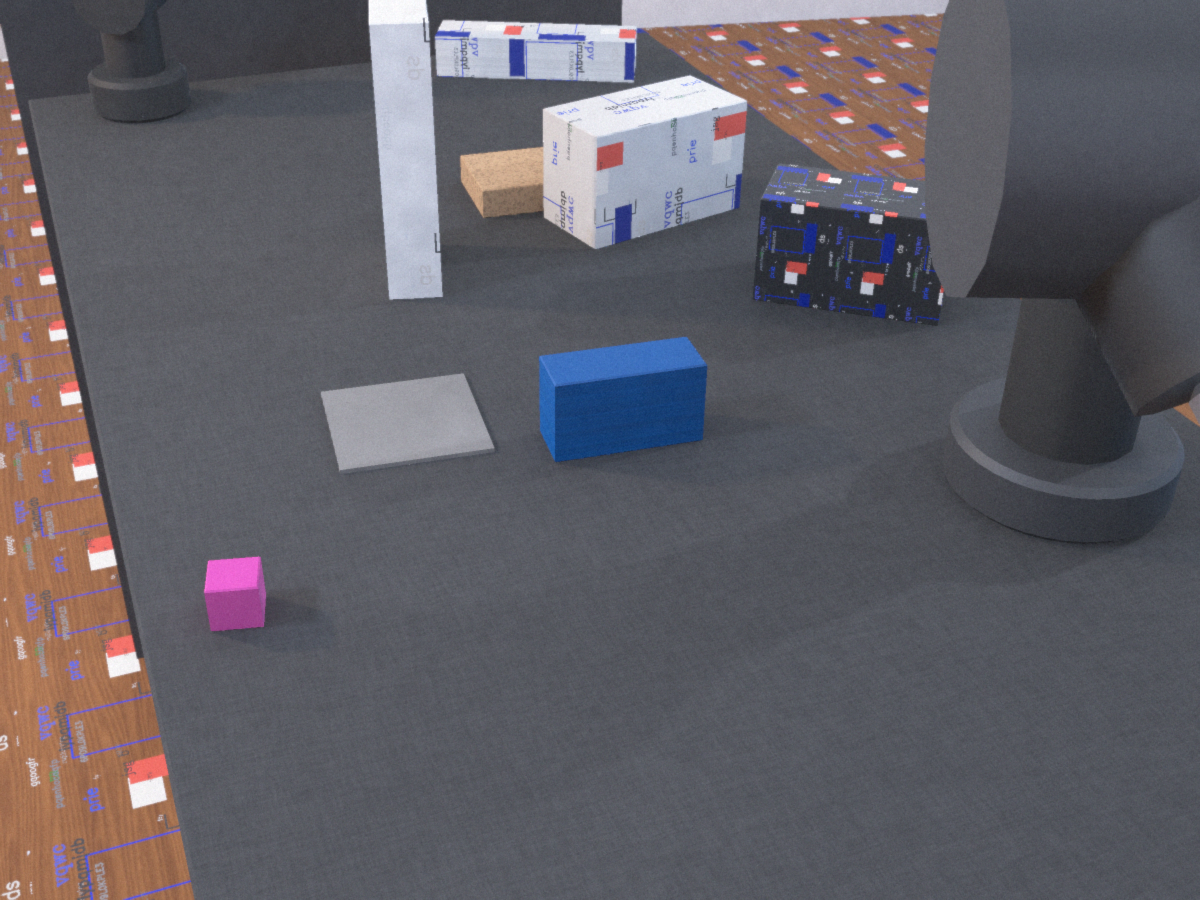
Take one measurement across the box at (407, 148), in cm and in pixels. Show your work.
True size ≈ 3.5 cm
Endpoints: (378, 150), (434, 147)
Size in the image = √((434 - 378)² + (150 - 147)²) = 56 px
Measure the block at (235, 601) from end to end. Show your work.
True size ≈ 3.2 cm
Endpoints: (232, 559), (237, 628)
Size in the image = √((237 - 232)² + (628 - 559)²) = 69 px
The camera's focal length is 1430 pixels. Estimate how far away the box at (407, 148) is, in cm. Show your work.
Depth = focal length × true size / size in the image = 1430 × 3.5 / 56 = 89.4 cm
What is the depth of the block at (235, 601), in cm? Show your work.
Depth = focal length × true size / size in the image = 1430 × 3.2 / 69 = 66.3 cm
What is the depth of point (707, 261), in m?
1.018
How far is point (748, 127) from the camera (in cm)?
124.3
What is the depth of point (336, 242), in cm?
103.5
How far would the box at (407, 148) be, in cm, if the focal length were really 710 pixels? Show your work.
Depth = focal length × true size / size in the image = 710 × 3.5 / 56 = 44.4 cm
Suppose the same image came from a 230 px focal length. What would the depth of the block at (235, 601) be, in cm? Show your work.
Depth = focal length × true size / size in the image = 230 × 3.2 / 69 = 10.7 cm
